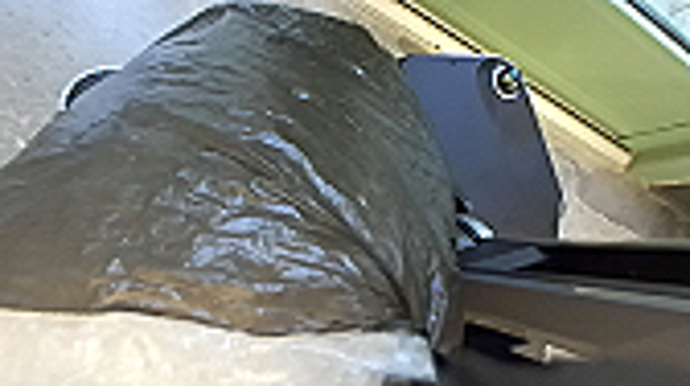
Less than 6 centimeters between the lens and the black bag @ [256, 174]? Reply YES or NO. NO
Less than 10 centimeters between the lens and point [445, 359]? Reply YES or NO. NO
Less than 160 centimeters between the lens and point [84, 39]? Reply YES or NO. YES
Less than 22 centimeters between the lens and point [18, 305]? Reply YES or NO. YES
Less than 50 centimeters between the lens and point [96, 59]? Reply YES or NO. NO
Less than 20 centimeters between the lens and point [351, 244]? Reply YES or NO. YES
